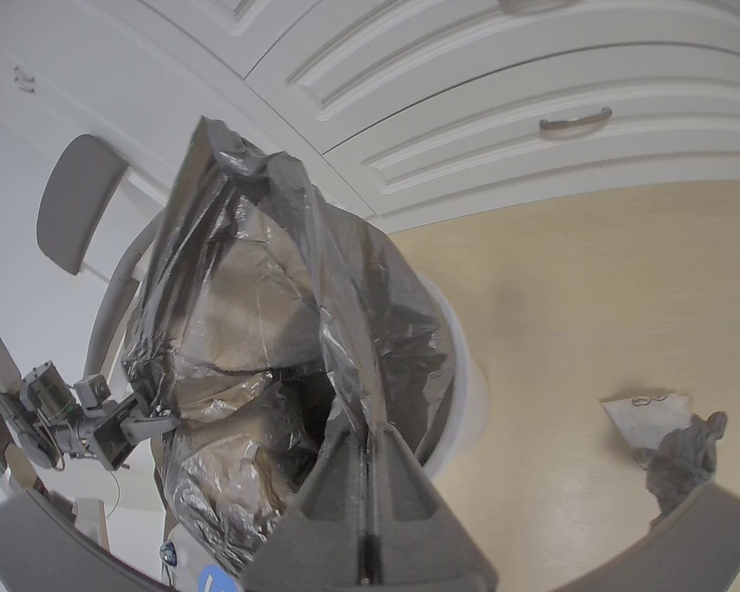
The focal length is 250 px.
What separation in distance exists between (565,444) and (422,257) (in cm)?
41.9

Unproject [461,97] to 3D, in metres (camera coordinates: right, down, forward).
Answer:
(0.125, -0.266, 0.266)

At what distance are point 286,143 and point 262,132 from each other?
5.0 cm

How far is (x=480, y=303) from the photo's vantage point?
40.2cm

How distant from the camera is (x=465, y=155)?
1.161ft

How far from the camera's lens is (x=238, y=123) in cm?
34.8

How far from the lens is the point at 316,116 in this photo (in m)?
0.33

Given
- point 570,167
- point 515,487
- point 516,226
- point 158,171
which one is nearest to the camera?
point 515,487

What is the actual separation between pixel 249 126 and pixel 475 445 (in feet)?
2.10

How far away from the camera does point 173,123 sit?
339mm

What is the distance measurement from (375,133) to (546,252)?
1.124ft

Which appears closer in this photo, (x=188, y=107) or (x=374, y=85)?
(x=374, y=85)

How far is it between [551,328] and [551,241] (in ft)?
0.50

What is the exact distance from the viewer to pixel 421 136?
0.34 meters

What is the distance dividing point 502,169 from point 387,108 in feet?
0.70

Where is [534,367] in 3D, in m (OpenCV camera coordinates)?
(0.239, 0.102, 0.311)

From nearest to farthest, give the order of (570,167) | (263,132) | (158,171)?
(570,167) < (263,132) < (158,171)

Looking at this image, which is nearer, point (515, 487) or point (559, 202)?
point (515, 487)

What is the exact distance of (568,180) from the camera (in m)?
0.33

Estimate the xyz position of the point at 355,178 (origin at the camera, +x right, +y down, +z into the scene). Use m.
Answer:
(-0.026, -0.226, 0.447)

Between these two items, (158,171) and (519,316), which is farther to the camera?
(158,171)

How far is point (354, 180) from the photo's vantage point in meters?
0.45

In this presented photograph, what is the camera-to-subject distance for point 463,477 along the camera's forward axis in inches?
11.57
